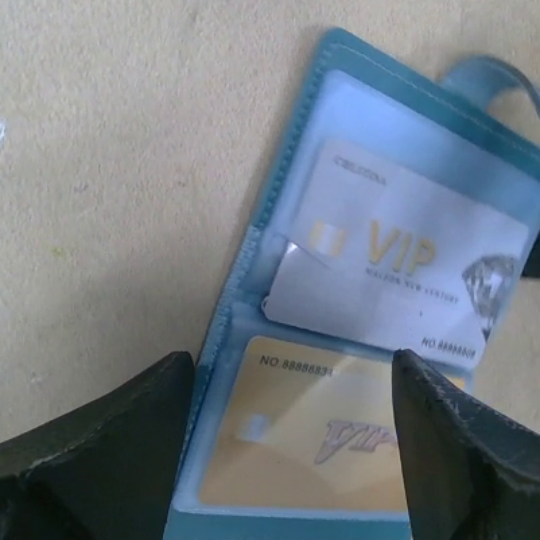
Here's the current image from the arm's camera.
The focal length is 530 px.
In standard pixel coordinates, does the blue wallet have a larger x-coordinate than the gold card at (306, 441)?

yes

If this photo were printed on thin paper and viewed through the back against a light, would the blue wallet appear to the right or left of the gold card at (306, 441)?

left

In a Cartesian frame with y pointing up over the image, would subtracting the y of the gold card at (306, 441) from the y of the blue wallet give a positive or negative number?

positive

